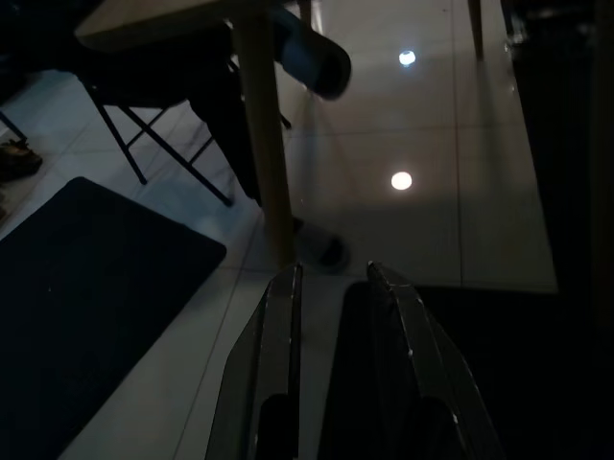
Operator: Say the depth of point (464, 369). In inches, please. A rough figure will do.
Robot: about 3 inches
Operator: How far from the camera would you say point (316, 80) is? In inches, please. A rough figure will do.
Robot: about 29 inches
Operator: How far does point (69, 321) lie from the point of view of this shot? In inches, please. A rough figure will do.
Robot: about 40 inches
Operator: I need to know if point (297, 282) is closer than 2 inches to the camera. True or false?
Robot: false
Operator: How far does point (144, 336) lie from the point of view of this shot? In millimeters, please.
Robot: about 942 millimeters
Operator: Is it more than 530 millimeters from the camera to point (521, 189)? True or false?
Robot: true
